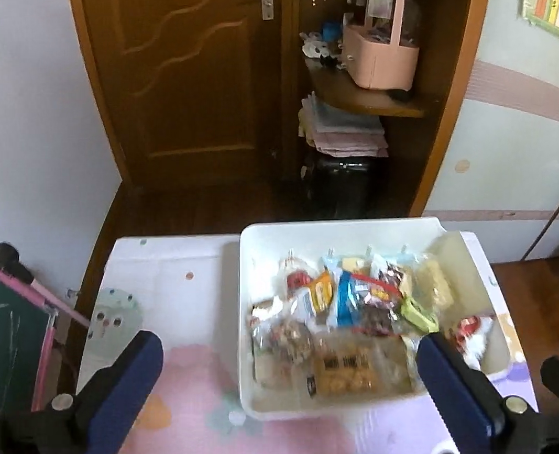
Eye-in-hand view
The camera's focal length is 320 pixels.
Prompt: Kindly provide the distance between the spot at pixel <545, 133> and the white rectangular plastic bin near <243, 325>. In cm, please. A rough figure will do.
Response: 106 centimetres

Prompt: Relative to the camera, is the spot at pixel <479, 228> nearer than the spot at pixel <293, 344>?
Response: no

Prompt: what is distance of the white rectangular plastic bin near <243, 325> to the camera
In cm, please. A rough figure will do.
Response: 33 centimetres

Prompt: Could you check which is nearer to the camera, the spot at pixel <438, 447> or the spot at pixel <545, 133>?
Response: the spot at pixel <438, 447>

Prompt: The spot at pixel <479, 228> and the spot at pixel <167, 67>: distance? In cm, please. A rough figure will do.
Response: 142 centimetres

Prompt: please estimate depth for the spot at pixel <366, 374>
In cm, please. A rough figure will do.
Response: 32 centimetres

